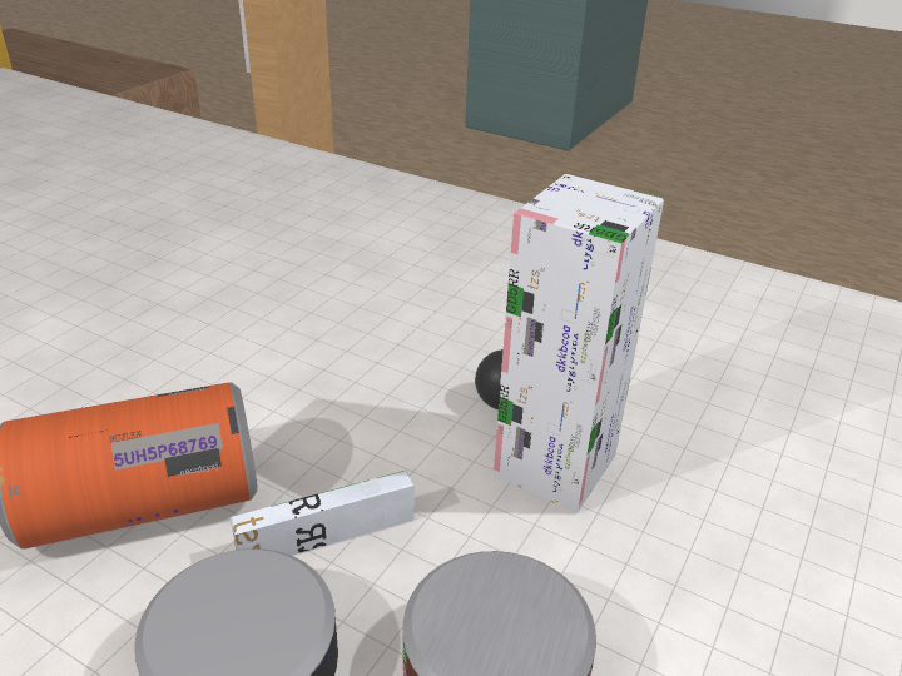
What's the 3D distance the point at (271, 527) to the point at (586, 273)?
~201 millimetres.
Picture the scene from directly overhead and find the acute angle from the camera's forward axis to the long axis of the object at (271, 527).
~66 degrees.
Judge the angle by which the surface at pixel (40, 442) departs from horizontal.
~17 degrees.
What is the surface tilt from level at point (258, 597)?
~0 degrees.
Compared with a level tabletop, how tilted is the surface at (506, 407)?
~90 degrees.
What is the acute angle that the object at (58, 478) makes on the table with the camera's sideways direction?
~19 degrees.
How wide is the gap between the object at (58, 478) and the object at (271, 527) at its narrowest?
~16 millimetres.
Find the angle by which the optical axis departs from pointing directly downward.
~56 degrees.
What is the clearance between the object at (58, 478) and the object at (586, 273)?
~134 millimetres.
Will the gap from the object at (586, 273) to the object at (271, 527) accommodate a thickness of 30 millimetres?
Yes.
